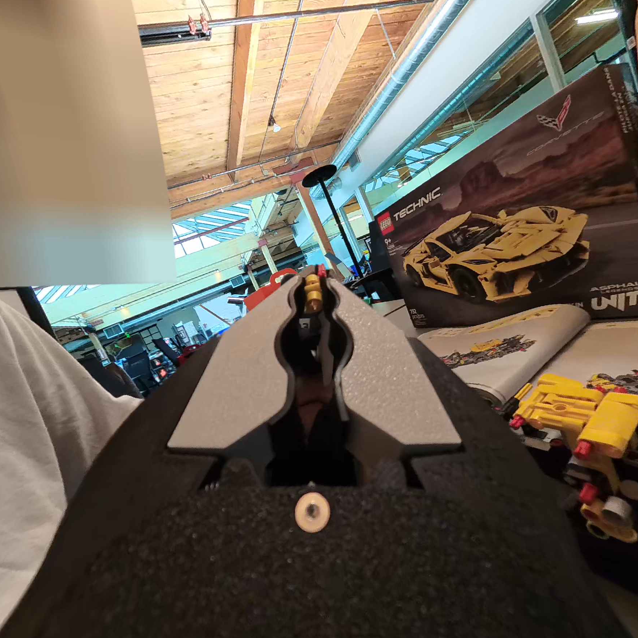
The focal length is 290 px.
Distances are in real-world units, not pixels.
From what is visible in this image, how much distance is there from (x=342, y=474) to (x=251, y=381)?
0.14 meters

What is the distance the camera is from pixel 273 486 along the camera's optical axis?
0.21 meters

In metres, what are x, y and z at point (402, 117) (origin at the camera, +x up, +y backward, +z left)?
(3.105, -4.417, -1.285)

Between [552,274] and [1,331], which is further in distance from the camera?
[552,274]

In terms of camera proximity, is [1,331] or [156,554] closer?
[156,554]

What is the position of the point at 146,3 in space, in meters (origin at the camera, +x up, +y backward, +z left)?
(2.494, -2.240, 1.361)

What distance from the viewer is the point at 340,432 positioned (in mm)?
188

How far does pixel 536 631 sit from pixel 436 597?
0.01 m

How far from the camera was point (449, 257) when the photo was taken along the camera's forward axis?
49.8cm

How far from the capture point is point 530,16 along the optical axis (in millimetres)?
2771

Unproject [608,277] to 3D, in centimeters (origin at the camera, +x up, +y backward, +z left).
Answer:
(4.7, -33.3, -32.9)

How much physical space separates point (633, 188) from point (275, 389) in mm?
416

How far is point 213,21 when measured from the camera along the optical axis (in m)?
2.17

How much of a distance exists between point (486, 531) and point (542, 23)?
4.48 m

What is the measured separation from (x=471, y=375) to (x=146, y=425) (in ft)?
1.10

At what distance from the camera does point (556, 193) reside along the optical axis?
341 millimetres

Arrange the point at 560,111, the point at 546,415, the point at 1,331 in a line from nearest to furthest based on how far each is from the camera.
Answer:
1. the point at 546,415
2. the point at 1,331
3. the point at 560,111

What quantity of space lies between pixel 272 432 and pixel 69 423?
339 millimetres

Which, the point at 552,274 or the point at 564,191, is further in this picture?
the point at 552,274

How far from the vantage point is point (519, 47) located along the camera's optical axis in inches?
121.34

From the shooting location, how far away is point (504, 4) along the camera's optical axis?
113.44 inches

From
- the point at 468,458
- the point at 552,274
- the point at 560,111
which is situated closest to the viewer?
the point at 468,458

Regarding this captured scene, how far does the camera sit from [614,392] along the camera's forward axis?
0.15 metres
